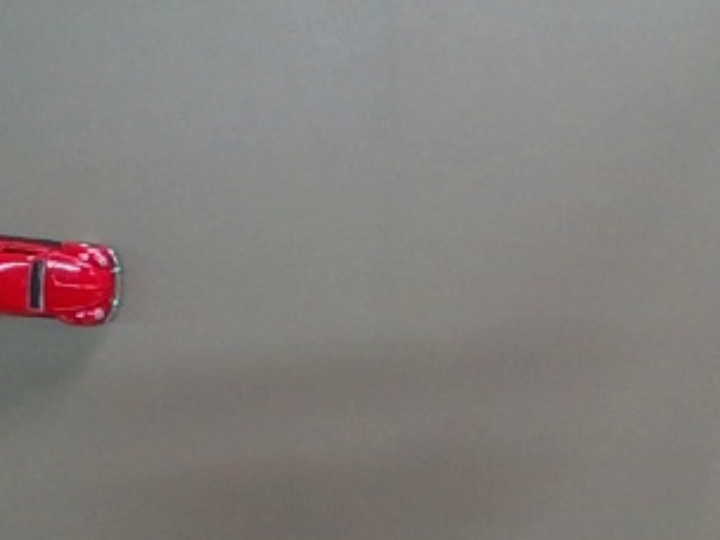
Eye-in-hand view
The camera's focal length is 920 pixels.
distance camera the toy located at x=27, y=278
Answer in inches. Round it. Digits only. 20
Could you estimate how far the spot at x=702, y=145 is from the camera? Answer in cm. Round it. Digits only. 55
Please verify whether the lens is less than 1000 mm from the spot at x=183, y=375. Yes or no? Yes.
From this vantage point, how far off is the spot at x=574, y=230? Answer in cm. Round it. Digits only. 55
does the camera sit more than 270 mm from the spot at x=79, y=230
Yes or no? Yes.
